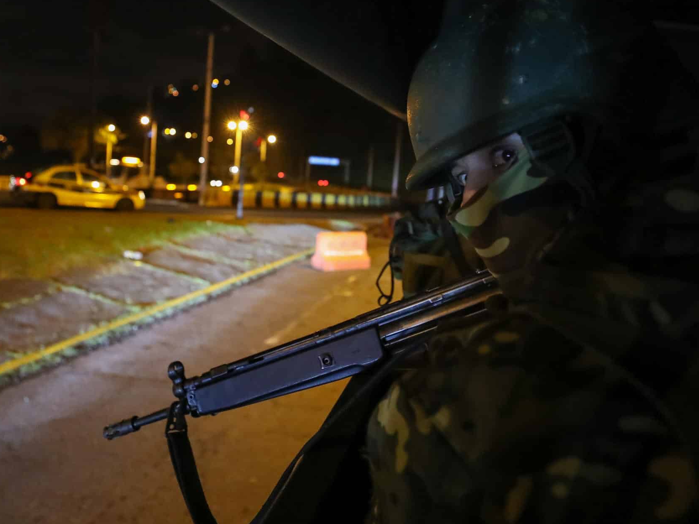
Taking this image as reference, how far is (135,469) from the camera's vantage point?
3476 mm

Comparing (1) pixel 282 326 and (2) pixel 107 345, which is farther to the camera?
(1) pixel 282 326

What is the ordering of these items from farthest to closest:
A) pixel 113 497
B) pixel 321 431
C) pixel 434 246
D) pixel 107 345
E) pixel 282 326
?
1. pixel 282 326
2. pixel 107 345
3. pixel 113 497
4. pixel 434 246
5. pixel 321 431

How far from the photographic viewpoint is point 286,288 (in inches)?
374

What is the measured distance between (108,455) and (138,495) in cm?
57

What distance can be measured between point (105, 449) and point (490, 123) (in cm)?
351

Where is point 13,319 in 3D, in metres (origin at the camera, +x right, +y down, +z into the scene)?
(-3.70, 0.64, 6.13)

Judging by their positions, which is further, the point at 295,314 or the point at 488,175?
the point at 295,314

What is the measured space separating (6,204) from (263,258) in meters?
12.7

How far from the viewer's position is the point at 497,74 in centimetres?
123

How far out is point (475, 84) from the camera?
1236 millimetres

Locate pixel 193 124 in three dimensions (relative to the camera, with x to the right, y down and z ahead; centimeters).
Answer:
(-1674, -1475, 6024)

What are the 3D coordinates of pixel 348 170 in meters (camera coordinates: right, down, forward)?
(-0.11, -11.20, 69.30)

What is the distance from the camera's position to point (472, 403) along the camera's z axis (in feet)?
2.81

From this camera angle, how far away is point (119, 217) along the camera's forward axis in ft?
48.3

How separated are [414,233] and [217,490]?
1.94 m

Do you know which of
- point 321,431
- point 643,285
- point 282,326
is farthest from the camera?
point 282,326

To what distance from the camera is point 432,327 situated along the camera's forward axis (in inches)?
64.3

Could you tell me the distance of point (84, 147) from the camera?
4499cm

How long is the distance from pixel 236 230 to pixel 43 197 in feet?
24.5

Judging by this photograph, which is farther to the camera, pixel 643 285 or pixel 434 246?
pixel 434 246

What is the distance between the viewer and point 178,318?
7.19 metres

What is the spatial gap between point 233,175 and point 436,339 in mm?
46537
